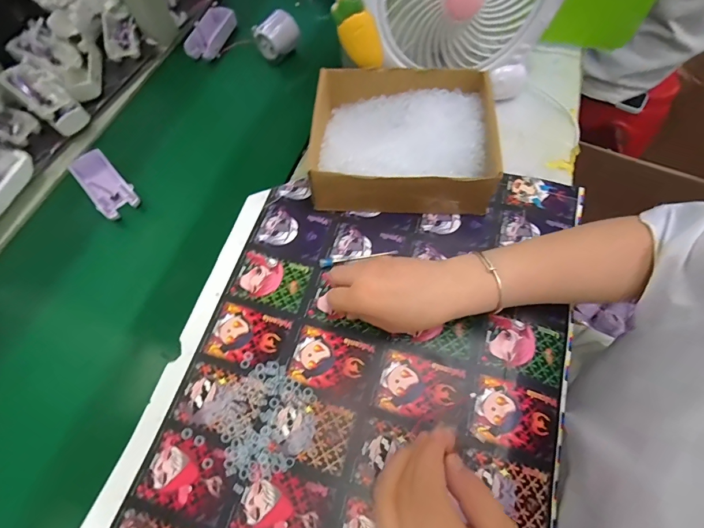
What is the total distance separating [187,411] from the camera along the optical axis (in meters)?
0.363

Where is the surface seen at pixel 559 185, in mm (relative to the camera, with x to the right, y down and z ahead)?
(253, -95, 455)

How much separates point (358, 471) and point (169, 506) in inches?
6.65

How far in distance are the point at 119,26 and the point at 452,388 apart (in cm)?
73.3

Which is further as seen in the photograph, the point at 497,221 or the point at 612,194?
the point at 612,194

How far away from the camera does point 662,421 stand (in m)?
0.241

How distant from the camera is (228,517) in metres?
0.324

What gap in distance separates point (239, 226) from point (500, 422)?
0.344 metres

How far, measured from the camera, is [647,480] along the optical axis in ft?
0.755

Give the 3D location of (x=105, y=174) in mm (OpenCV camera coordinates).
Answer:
(-324, -117, 490)

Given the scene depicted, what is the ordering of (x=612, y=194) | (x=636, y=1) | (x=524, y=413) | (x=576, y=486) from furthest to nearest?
(x=612, y=194)
(x=636, y=1)
(x=524, y=413)
(x=576, y=486)

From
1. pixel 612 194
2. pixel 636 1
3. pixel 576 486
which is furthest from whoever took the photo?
pixel 612 194

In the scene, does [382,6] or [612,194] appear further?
[612,194]

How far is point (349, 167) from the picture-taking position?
1.387 feet

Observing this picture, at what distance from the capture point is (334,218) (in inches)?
17.91

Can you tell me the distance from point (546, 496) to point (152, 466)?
1.165ft

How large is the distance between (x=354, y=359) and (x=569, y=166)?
0.362 metres

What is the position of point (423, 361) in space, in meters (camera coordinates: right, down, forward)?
(0.072, 0.097, 0.374)

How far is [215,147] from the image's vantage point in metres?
0.694

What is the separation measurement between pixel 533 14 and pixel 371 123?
222 millimetres

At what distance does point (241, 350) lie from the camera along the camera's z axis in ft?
1.272

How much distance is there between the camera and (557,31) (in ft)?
1.717

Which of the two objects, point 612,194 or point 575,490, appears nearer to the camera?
point 575,490
